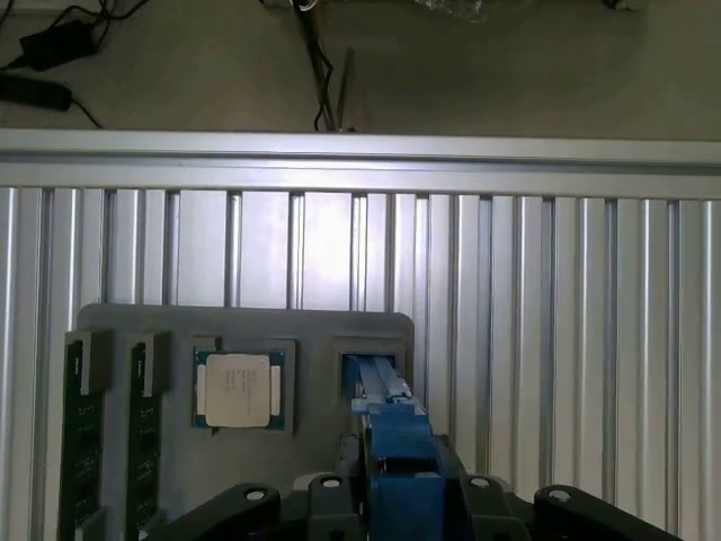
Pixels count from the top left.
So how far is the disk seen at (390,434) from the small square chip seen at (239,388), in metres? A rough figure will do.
0.16 meters
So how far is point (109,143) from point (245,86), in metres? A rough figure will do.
0.95 meters
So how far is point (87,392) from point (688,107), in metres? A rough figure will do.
1.42 meters
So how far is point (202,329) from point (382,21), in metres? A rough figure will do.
1.11 meters
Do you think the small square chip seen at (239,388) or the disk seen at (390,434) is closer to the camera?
the disk
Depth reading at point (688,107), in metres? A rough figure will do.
1.13 meters
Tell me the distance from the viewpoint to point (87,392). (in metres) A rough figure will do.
0.24 meters
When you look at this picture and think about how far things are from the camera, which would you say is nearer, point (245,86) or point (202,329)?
point (202,329)
